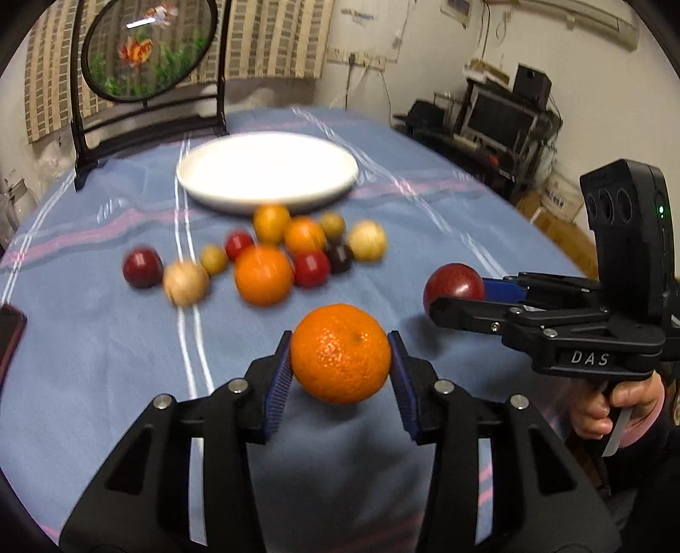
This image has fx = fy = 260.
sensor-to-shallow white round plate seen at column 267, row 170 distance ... 36.1 cm.
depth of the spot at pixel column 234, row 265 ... 22.6 cm.
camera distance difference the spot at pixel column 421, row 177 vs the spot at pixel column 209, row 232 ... 16.2 cm.
